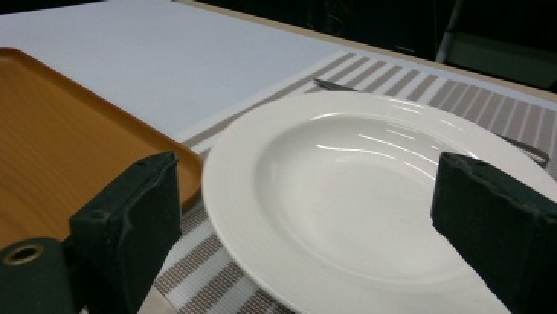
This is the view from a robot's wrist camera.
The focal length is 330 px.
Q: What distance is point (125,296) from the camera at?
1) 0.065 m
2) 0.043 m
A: 1)
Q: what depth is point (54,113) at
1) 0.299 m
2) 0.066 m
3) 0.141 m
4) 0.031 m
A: 1)
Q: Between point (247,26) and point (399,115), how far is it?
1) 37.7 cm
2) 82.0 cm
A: 1)
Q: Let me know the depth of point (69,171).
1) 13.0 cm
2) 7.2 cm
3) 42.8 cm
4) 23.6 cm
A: 4)
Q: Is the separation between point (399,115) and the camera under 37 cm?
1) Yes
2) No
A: 1)
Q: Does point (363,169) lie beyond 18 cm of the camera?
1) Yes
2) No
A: 1)
